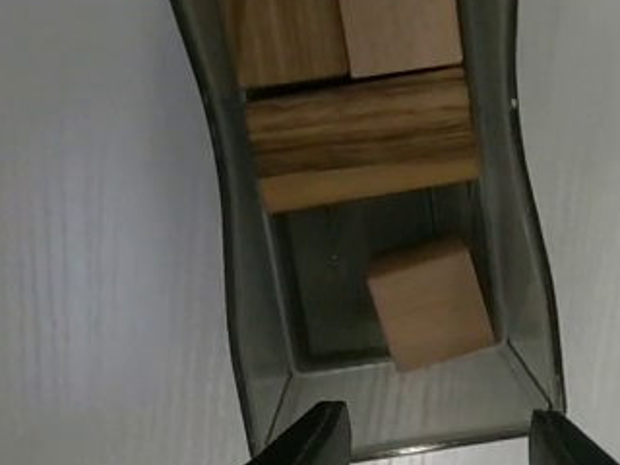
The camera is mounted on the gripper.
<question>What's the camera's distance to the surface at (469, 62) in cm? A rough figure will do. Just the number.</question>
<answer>21</answer>
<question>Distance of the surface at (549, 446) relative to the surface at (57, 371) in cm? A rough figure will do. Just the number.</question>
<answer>18</answer>
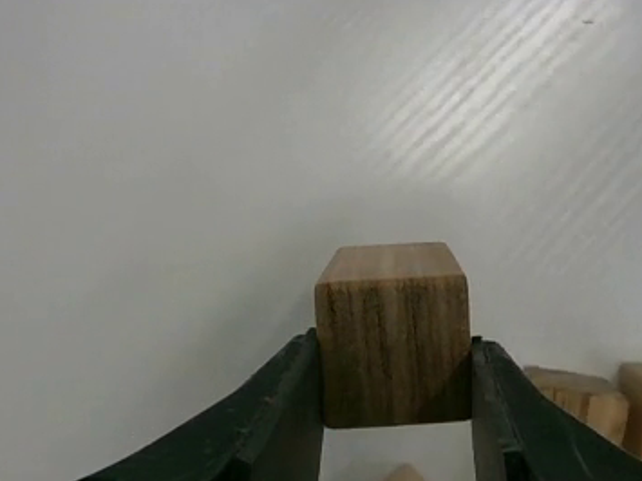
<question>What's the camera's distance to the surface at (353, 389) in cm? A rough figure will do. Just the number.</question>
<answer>14</answer>
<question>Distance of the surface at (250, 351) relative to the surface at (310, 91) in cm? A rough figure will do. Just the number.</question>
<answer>9</answer>
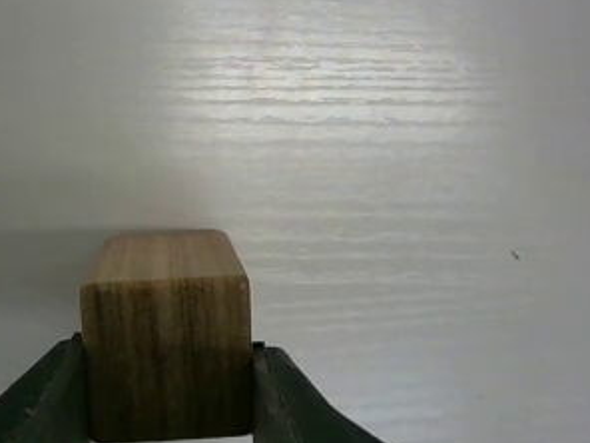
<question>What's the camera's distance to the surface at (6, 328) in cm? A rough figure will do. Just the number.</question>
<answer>19</answer>
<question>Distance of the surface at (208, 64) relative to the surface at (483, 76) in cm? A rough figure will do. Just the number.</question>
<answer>7</answer>
